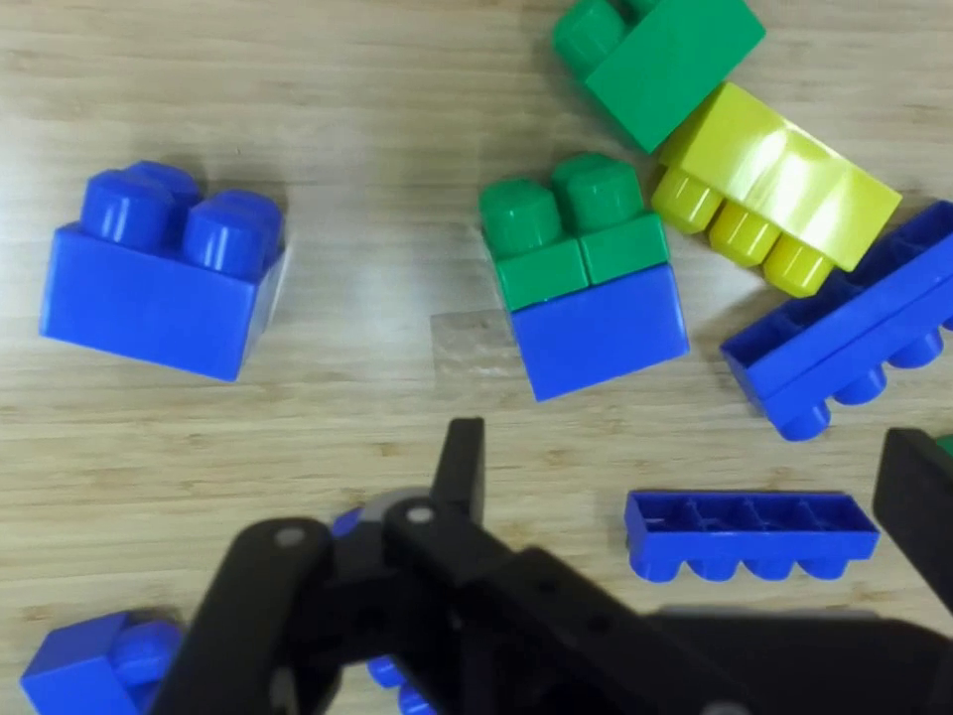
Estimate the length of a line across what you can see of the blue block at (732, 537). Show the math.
Actual size ≈ 12.9 cm
Edge pixels: (627, 537), (878, 537)
Apparent size = 878 - 627 = 251 px
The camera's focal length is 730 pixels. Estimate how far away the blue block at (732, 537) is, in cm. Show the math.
Depth = focal length · actual size / apparent size = 730 · 12.9 / 251 = 37.5 cm
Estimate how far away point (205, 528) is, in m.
0.344
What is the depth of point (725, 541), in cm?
36.1
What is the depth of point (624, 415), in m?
0.362
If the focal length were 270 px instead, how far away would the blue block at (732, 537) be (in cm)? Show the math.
Depth = focal length · actual size / apparent size = 270 · 12.9 / 251 = 13.9 cm
